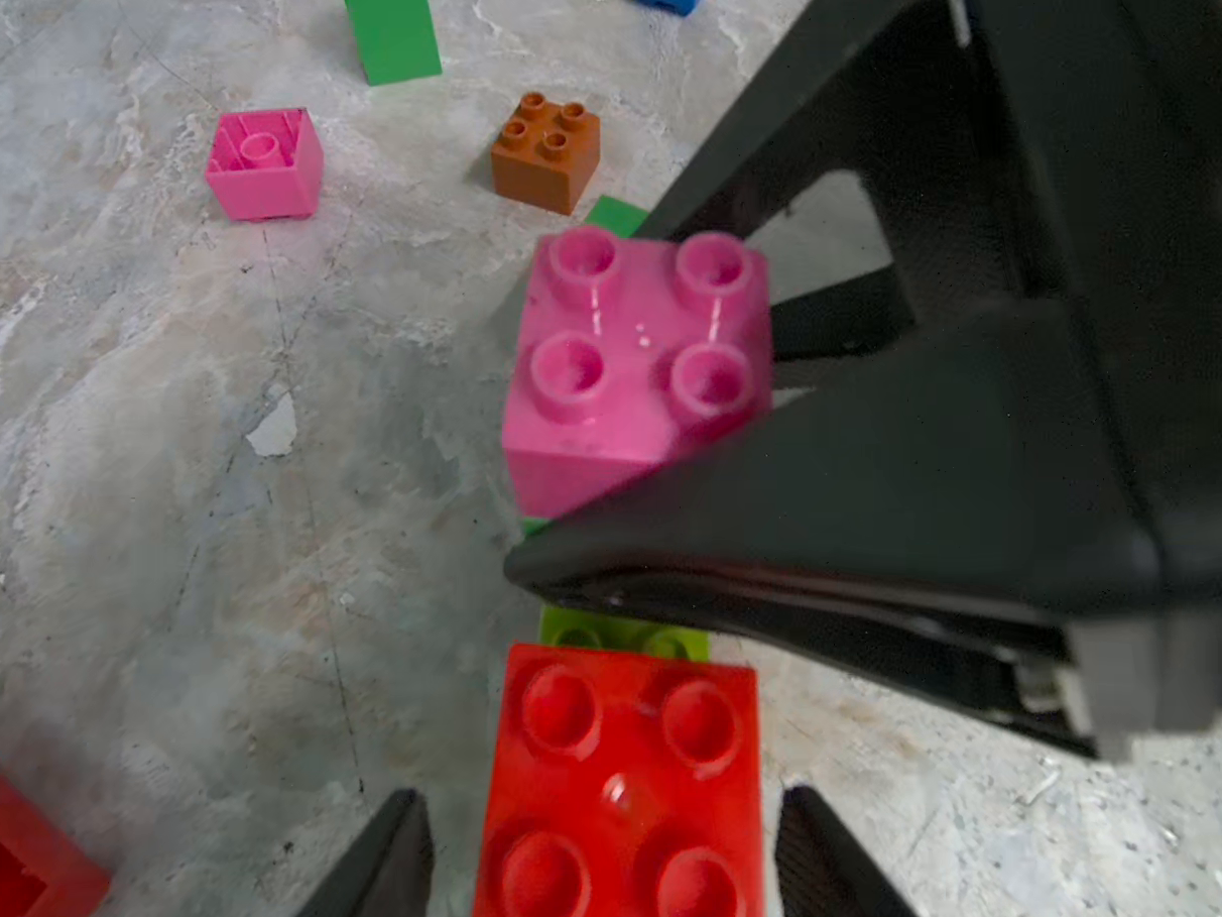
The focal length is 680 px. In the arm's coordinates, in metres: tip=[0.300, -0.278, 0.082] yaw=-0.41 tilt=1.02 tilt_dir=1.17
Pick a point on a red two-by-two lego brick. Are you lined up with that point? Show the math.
Red two-by-two lego brick: pixel (622, 818)
Going straight down, the gripper lands at: (603, 804)
Error right in the picture ≈ 0.002 m
Error up in the picture ≈ -0.002 m
Picture right, in the arm's axes = (cos(yaw), sin(yaw)) = (cos(-0.41), sin(-0.41)) = (0.917, -0.399)
Picture up, in the arm's axes = (-sin(yaw), cos(yaw)) = (0.399, 0.917)
Move = error right × picture right + error up × picture up = 0.002 × (0.917, -0.399) + (-0.002) × (0.399, 0.917) = (0.001, -0.003) m
Goal = tip + move = (0.300, -0.278) + (0.001, -0.003) = (0.301, -0.281) m
Length of the move = √(0.001² + (-0.003)²) = 0.003 m
Lined up (within 0.02 m)? 0.003 < 0.02, so yes
